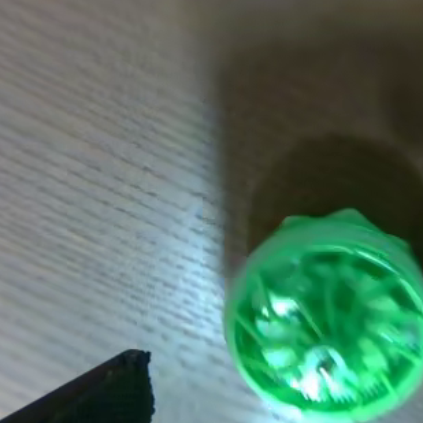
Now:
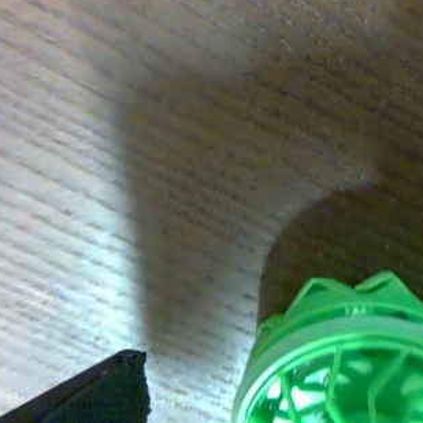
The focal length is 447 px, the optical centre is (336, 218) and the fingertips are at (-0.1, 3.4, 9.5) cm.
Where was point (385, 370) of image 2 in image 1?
[338, 270]
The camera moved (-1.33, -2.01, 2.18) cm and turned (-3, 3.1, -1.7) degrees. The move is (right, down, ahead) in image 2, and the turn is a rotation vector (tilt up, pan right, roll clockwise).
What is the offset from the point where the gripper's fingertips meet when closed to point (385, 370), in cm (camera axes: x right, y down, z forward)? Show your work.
In image 1: (338, 270)
Lens distortion: small
Without the rotation = (338, 270) rotated by (3, -3.1, 1.7) degrees = (313, 246)
Parallax in y = 246 − 370 = -124 px
Pixels from centre = 246 − 218 = 28 px
Depth = (focal length × move down − pixels from centre × move ahead) / parallax = (447 × (-2.01) − 28 × 2.18) / (-124) = (-898.47 − 61.04) / (-124) = -959.51 / (-124) = 7.7 cm
Right of the camera = (x − centre x) × depth / focal length = (385 − 336) × 7.7 / 447 = 0.8 cm
Down from the camera = (y − centre y) × depth / focal length = (370 − 218) × 7.7 / 447 = 2.6 cm
From the fingertips = (right, down, depth) − fingertips = (0.8, 2.6, 7.7) − (-0.1, 3.4, 9.5) = (0.9, -0.8, -1.8) cm
Between the fingers? maybe
